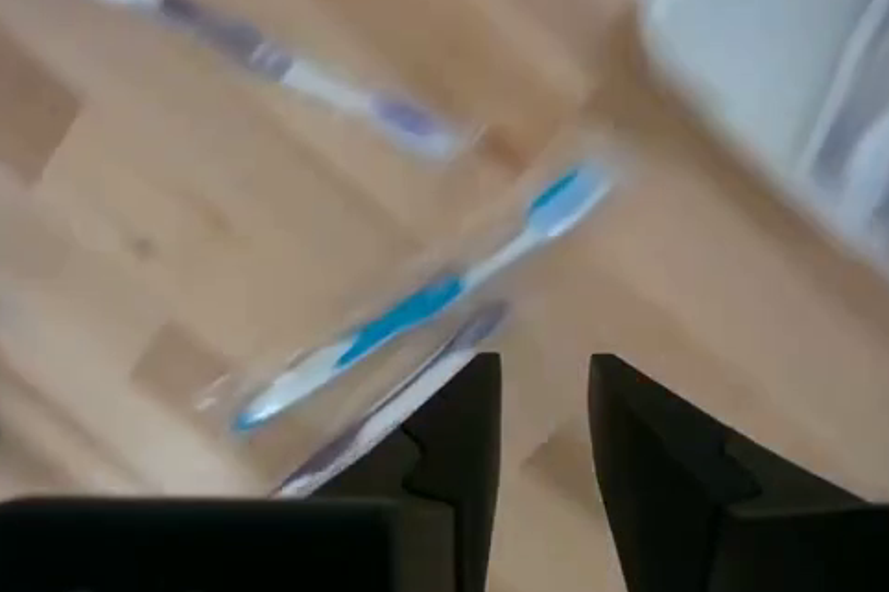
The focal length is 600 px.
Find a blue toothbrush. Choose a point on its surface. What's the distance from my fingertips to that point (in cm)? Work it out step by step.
Where the fingertips would meet: at (547, 378), depth ≈ 10.9 cm
Blue toothbrush: at (576, 192), depth ≈ 22.2 cm
Forward = object depth - fingertip depth = 22.2 - 10.9 = 11.3 cm
Right of the fingertips ≈ 2.2 cm
Down from the fingertips ≈ -4.9 cm
Straight-line distance = √(forward² + right² + down²) = √(11.3² + 2.2² + (-4.9)²) = 12.5 cm
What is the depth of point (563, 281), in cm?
23.0
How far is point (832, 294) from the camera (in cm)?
22.1
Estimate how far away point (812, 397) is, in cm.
23.1
